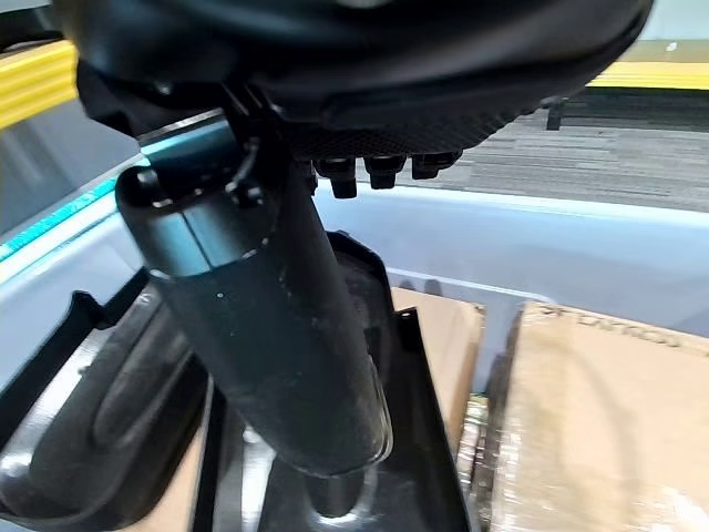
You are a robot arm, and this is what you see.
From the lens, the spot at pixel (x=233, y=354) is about 2.4 inches away.
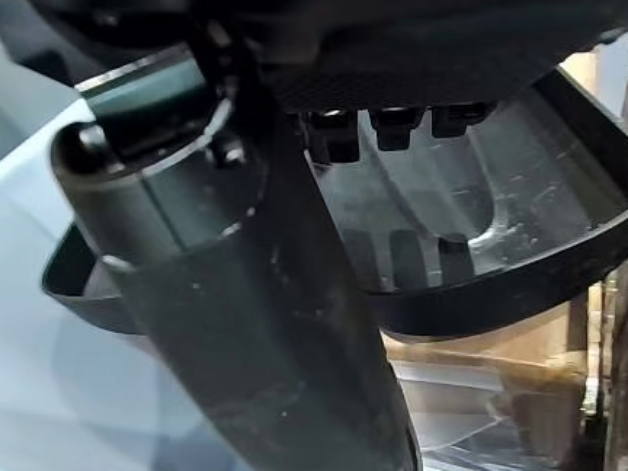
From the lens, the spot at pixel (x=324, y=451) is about 3.0 inches away.
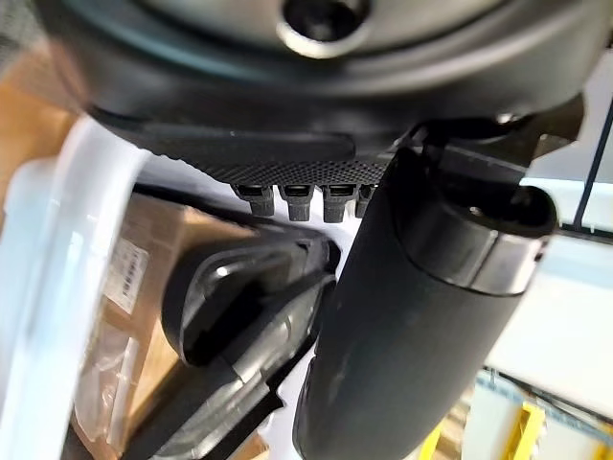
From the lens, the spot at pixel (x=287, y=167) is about 3.3 inches away.
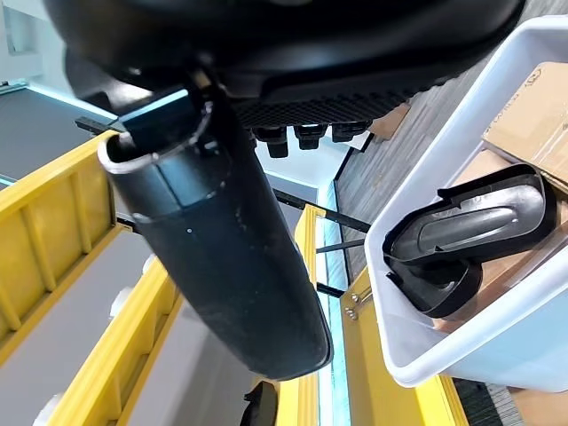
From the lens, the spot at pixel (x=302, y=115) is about 2.7 inches away.
